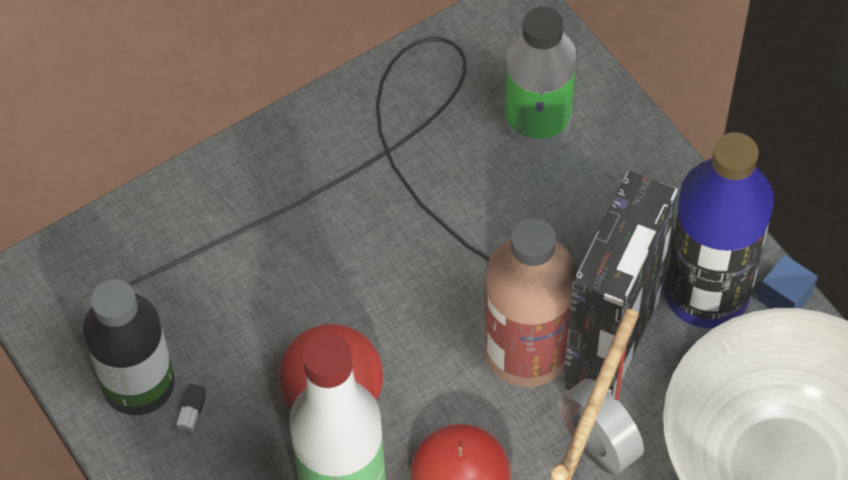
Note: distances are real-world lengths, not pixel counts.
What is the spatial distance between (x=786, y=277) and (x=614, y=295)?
20.9 centimetres

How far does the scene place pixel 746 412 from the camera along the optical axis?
1.509 m

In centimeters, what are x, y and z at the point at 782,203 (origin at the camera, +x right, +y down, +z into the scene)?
(38.1, -3.9, 221.3)

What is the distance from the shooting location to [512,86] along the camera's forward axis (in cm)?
158.1

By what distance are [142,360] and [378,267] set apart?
0.705 ft

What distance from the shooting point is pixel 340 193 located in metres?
1.618

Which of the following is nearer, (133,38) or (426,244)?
(426,244)

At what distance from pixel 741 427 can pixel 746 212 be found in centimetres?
17.3

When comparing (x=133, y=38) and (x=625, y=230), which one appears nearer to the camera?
(x=625, y=230)

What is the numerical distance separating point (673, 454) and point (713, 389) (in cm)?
9.2

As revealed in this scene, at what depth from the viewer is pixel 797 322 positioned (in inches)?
58.51

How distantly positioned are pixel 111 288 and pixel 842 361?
52.1 centimetres

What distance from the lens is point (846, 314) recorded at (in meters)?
2.214

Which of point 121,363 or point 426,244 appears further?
point 426,244

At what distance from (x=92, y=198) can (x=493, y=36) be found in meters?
1.073

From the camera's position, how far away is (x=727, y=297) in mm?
1513

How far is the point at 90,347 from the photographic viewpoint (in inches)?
57.15

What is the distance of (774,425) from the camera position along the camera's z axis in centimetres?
150.7

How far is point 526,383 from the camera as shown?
1.525 m

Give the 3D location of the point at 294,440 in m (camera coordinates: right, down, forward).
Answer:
(-0.085, 0.131, 1.360)

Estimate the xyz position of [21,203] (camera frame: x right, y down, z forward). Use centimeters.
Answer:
(-51.1, -4.6, 264.4)

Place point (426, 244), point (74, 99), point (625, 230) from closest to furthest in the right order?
point (625, 230) → point (426, 244) → point (74, 99)

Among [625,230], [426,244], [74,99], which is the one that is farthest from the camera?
[74,99]
